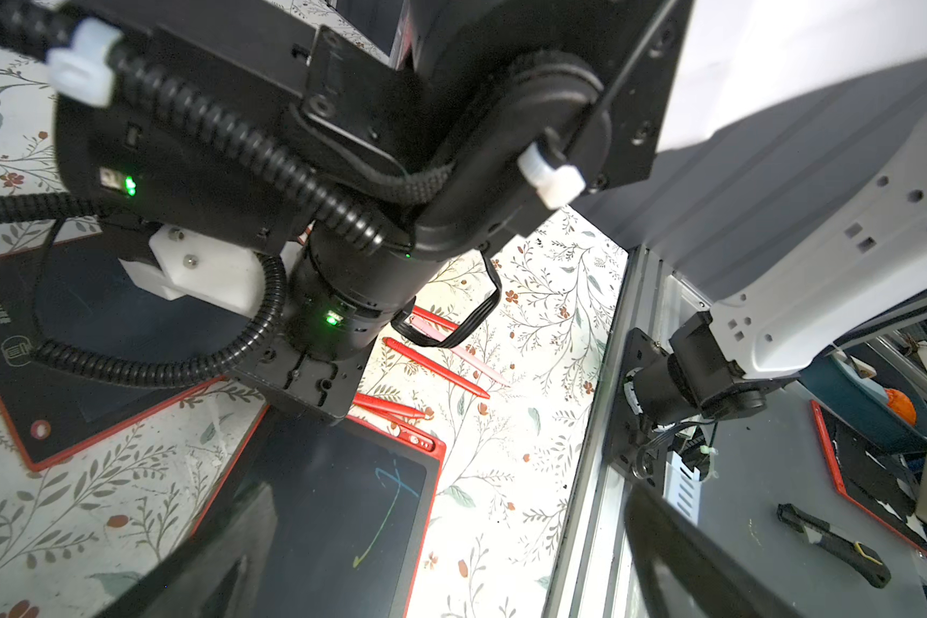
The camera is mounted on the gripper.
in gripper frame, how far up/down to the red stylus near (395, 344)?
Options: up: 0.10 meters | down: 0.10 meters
down: 0.10 meters
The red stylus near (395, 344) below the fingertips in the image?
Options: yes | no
no
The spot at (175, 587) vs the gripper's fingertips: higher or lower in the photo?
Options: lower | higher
lower
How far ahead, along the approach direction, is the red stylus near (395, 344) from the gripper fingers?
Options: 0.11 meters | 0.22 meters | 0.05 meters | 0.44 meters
0.22 meters
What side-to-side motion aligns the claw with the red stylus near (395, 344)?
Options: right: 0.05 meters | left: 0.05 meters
left: 0.05 meters
